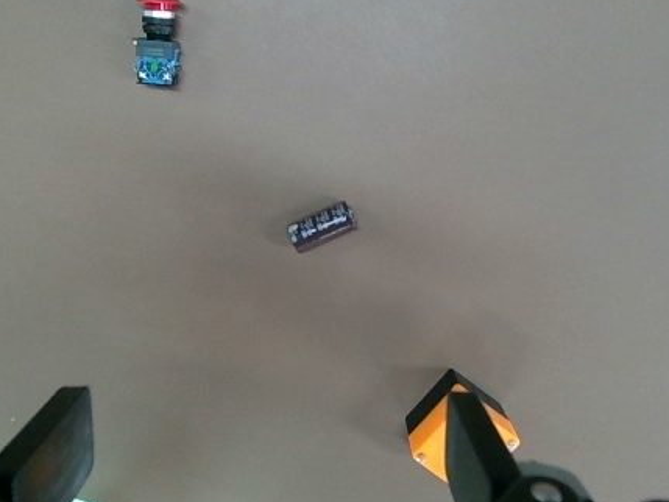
1. How much lateral travel brings the tool tip in line with the red cap at [148, 0]?
Best guess: 0.130 metres to the left.
2. If we only count the gripper's forward direction, how far is the red cap at [148, 0] from the fingertips?
Around 0.387 metres to go.
3. In the wrist-mounted camera's picture, how far above or below the tool's aim does the red cap at [148, 0] appear?
You need 0.179 metres up.
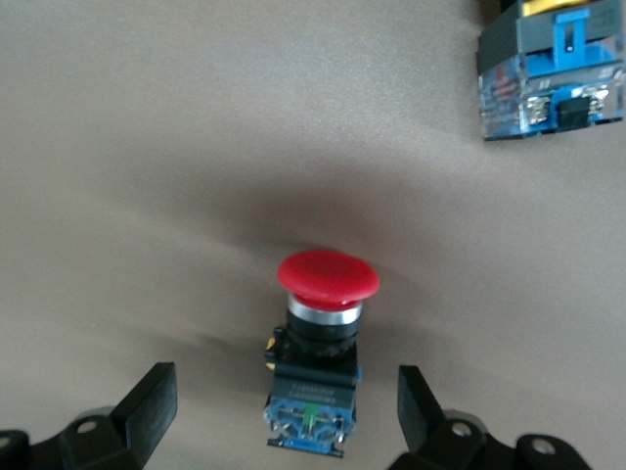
4. How much lateral travel brings the tool tip in line with the red button at [327, 279]?
Best guess: 0.015 metres to the right.
5. In the wrist-mounted camera's picture, how far above or below the tool's aim does the red button at [327, 279] appear?
You need 0.047 metres up.
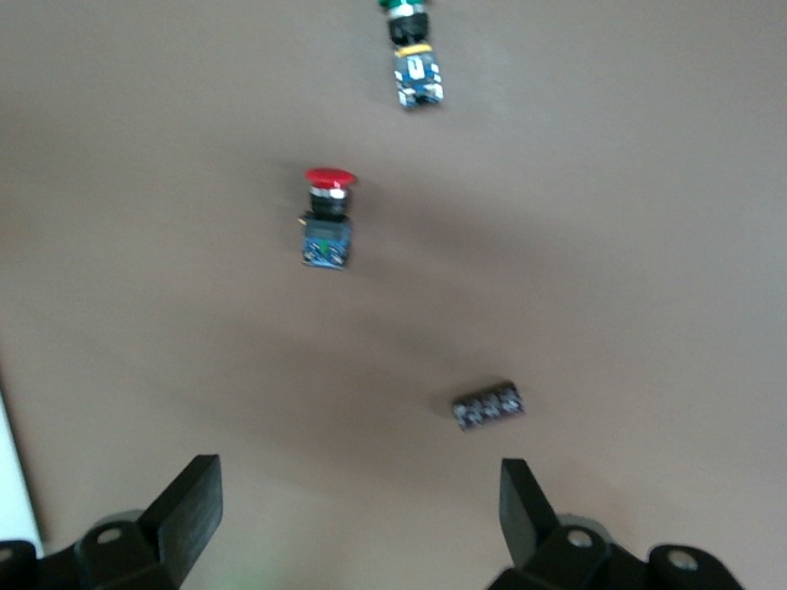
6. How much lateral travel brings the tool tip in line with the red cap at [321, 177]?
Best guess: 0.045 metres to the left.
7. In the wrist-mounted camera's picture, how far above or below the tool's aim does the red cap at [321, 177] appear?
You need 0.128 metres up.
